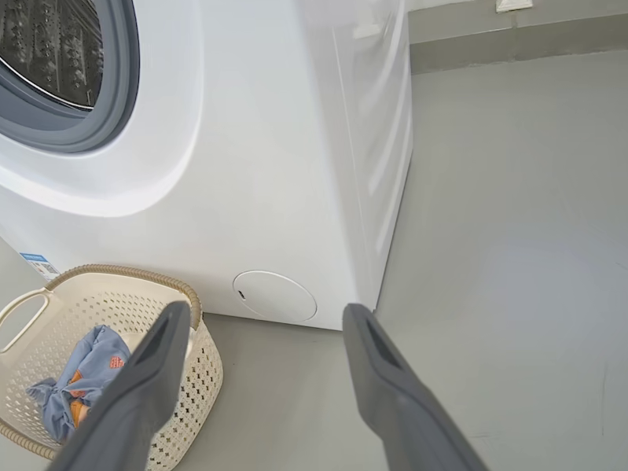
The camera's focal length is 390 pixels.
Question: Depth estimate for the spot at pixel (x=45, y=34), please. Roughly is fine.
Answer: about 0.53 m

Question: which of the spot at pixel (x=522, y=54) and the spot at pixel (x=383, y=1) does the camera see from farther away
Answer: the spot at pixel (x=522, y=54)

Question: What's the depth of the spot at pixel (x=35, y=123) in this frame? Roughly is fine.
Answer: about 0.40 m

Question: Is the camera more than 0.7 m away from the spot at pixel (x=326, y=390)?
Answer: nope

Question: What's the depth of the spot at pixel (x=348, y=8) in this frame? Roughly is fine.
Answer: about 0.30 m

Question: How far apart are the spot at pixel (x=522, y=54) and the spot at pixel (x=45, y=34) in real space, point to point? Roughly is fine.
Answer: about 0.91 m

